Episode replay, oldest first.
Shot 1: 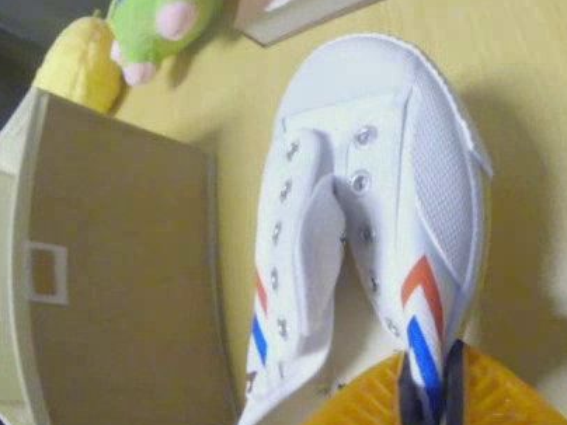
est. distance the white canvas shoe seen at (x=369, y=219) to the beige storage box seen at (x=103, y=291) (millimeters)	217
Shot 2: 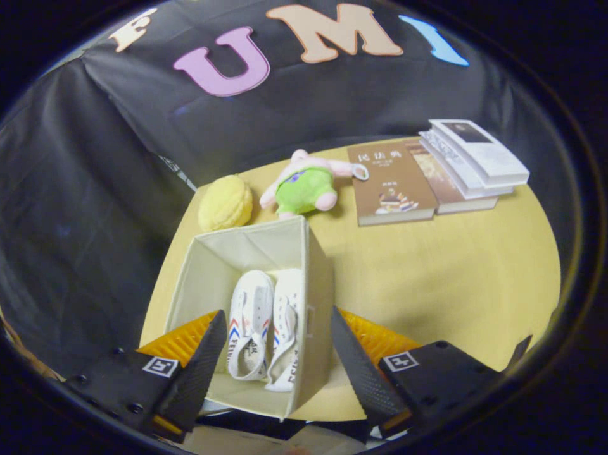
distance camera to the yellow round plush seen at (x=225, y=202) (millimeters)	489
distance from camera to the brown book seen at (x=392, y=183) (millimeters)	420
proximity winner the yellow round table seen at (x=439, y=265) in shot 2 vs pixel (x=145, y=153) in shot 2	yellow round table seen at (x=439, y=265) in shot 2
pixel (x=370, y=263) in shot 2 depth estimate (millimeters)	370
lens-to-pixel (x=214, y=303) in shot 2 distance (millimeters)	325
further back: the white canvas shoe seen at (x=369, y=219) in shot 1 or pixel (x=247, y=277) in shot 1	pixel (x=247, y=277) in shot 1
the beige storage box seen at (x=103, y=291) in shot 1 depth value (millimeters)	294
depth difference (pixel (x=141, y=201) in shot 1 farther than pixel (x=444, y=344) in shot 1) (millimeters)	213
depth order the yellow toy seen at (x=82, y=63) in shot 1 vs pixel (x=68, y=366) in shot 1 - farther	yellow toy seen at (x=82, y=63) in shot 1
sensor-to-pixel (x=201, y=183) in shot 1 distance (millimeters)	393
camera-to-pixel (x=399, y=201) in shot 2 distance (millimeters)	384
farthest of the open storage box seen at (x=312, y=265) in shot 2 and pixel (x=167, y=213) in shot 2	pixel (x=167, y=213) in shot 2
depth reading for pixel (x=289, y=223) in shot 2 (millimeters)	271
